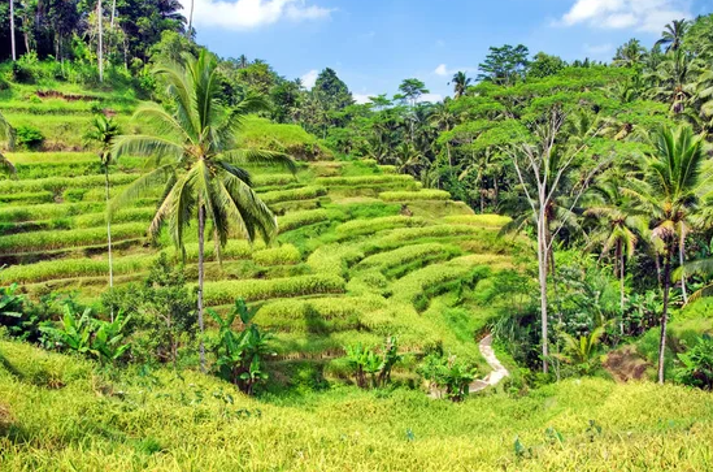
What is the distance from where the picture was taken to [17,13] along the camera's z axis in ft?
109

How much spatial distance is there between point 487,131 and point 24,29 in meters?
31.6

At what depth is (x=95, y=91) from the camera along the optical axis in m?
32.3

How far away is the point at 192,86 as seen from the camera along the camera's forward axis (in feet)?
41.5

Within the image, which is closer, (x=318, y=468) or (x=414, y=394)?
(x=318, y=468)

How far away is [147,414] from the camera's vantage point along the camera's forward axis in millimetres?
7156

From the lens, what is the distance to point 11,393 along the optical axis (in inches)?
266

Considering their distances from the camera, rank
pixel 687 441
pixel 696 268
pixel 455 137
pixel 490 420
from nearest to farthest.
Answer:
pixel 687 441, pixel 490 420, pixel 696 268, pixel 455 137

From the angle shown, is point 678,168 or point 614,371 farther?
point 614,371

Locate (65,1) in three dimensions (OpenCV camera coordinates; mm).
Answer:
(-21455, -17238, 36801)

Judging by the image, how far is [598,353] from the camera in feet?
65.1

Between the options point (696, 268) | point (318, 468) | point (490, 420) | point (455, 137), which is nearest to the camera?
point (318, 468)

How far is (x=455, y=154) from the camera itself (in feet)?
164

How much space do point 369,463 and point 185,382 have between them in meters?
6.66

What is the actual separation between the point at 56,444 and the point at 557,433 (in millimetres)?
6444

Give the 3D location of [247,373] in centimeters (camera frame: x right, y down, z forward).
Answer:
(-289, 364, 1323)

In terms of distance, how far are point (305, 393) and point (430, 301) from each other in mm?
8854

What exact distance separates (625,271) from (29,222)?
30422 mm

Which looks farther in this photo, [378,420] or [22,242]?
[22,242]

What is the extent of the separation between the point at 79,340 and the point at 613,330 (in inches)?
769

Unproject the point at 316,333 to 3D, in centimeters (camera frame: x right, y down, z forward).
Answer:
(-131, 316, 1631)

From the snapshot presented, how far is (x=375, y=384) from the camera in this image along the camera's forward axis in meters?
15.0

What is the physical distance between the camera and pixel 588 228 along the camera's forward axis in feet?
99.4
